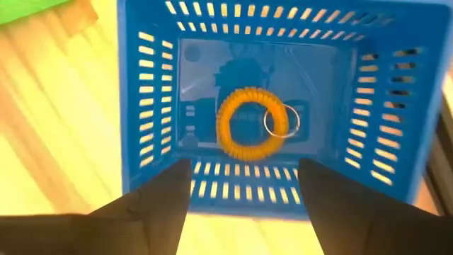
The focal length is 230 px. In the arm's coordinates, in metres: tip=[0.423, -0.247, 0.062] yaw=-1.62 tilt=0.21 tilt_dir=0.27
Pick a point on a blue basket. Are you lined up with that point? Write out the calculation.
Blue basket: pixel (241, 106)
Going straight down, the gripper lands at: (244, 141)
Error right in the picture ≈ -0.003 m
Error up in the picture ≈ 0.025 m
Picture right, in the arm's axes = (cos(yaw), sin(yaw)) = (cos(-1.62), sin(-1.62)) = (-0.049, -0.999)
Picture up, in the arm's axes = (-sin(yaw), cos(yaw)) = (0.999, -0.049)
Move = error right × picture right + error up × picture up = -0.003 × (-0.049, -0.999) + 0.025 × (0.999, -0.049) = (0.025, 0.002) m
Goal = tip + move = (0.423, -0.247) + (0.025, 0.002) = (0.448, -0.245) m
Length of the move = √(0.025² + 0.002²) = 0.025 m
Lined up (within 0.02 m)? 0.025 ≥ 0.02, so no
